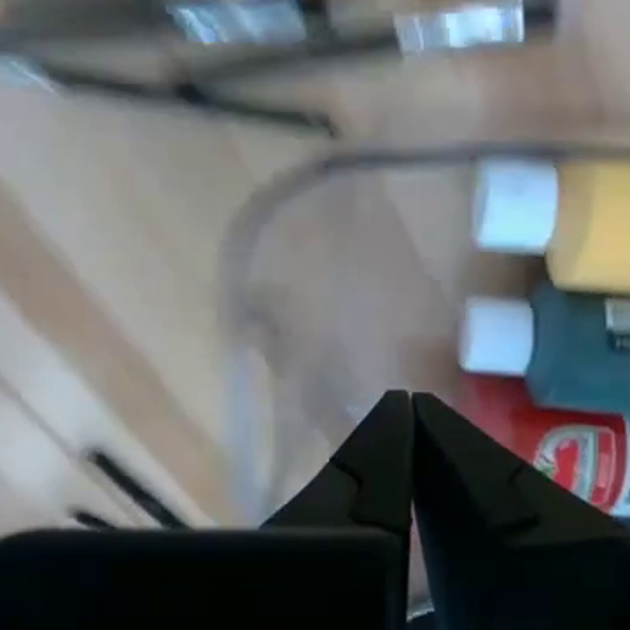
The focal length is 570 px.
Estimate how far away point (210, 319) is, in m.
0.25
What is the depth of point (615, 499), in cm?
20.7
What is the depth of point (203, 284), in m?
0.24
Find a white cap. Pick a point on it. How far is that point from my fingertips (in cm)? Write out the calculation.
Where the fingertips would meet: pixel (411, 413), depth ≈ 10.9 cm
White cap: pixel (494, 335), depth ≈ 20.0 cm
Forward = object depth - fingertip depth = 20.0 - 10.9 = 9.1 cm
Right of the fingertips ≈ 3.8 cm
Down from the fingertips ≈ -1.2 cm
Distance = √(forward² + right² + down²) = √(9.1² + 3.8² + (-1.2)²) = 9.9 cm
